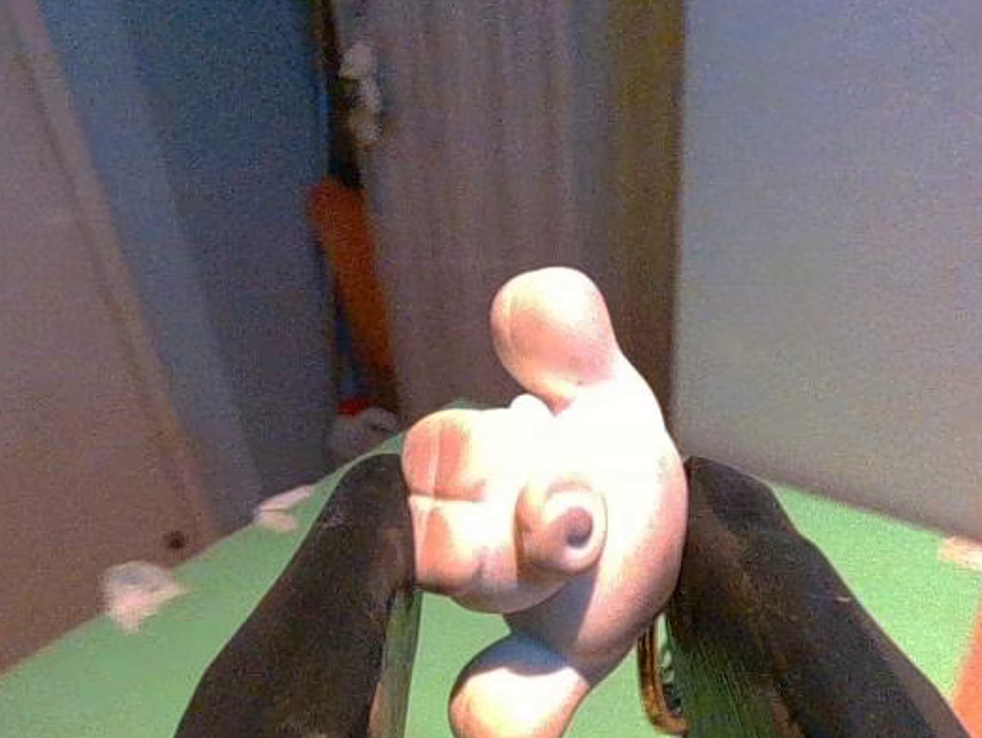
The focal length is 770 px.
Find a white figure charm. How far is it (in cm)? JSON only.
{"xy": [542, 509], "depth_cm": 8.1}
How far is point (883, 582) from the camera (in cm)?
46.6
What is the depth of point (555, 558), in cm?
8.1
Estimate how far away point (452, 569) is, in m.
0.09
